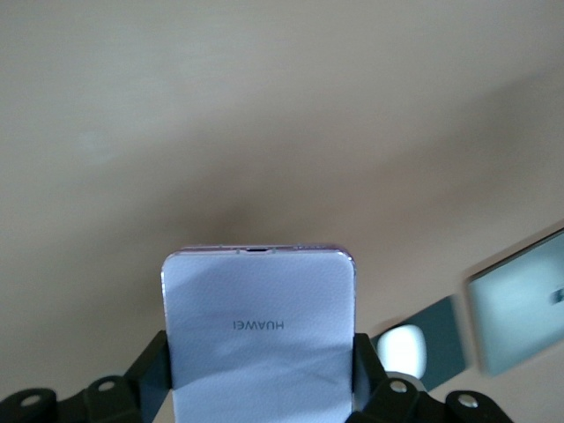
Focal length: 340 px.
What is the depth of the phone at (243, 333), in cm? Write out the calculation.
Real size ≈ 7.1 cm
Edge pixels: (167, 333), (353, 333)
Size in pixels = 353 − 167 = 186 px
Distance from the camera = focal length × real size / size in pixels = 340 × 7.1 / 186 = 13.0 cm
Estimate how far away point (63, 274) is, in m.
0.355
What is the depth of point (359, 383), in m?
0.130
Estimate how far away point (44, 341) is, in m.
0.370
